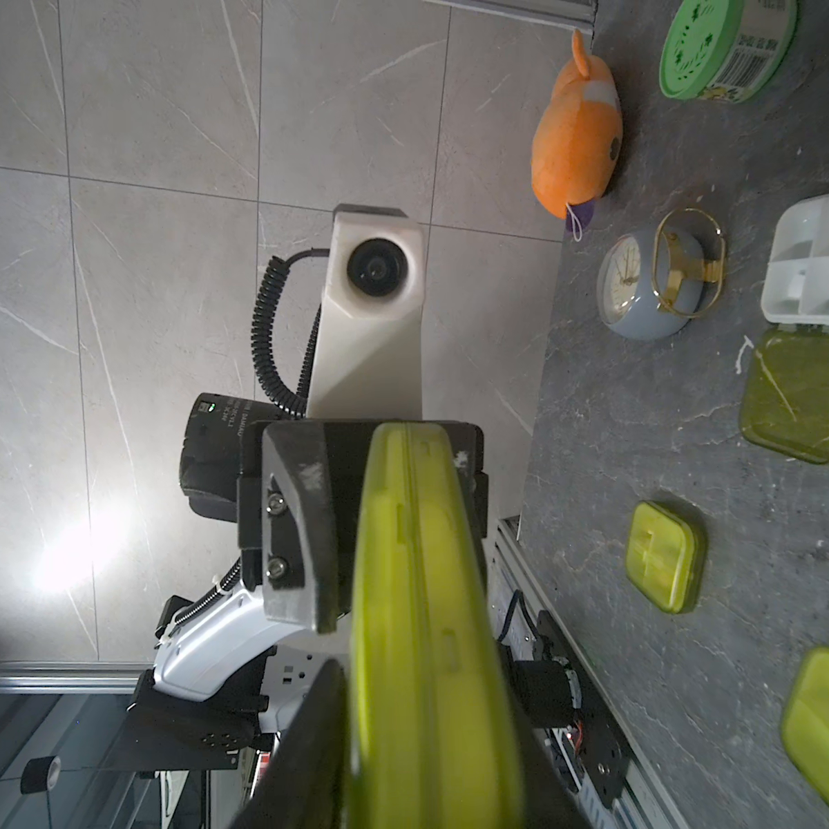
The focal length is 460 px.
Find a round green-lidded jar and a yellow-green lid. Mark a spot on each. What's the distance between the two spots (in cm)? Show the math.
Round green-lidded jar: pixel (727, 41), depth ~ 30.3 cm
Yellow-green lid: pixel (663, 550), depth ~ 37.0 cm
Gap across the image ~ 32.9 cm
Depth gap = 37.0 - 30.3 = 6.7 cm
Straight-line distance = sqrt(gap across the image**2 + depth gap**2) = sqrt(32.9**2 + 6.7**2) = 33.6 cm
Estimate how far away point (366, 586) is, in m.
0.089
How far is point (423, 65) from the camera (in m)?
0.651
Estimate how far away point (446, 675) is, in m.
0.075
